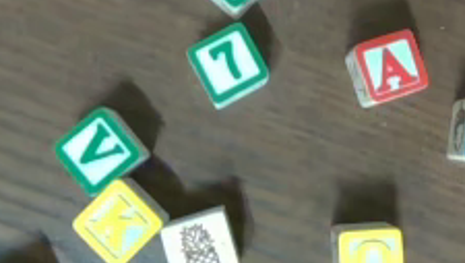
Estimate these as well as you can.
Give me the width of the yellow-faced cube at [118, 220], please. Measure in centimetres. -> 3.3 cm
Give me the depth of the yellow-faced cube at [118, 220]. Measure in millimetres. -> About 305 mm from the camera.
